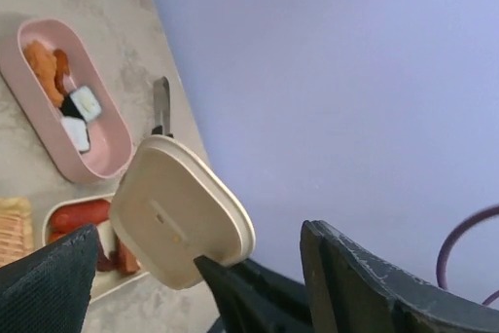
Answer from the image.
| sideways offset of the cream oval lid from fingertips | 1 inch to the left. |
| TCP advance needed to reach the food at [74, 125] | 10 inches. |
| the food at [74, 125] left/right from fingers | 7 inches to the left. |
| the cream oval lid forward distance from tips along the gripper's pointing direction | 3 inches. |
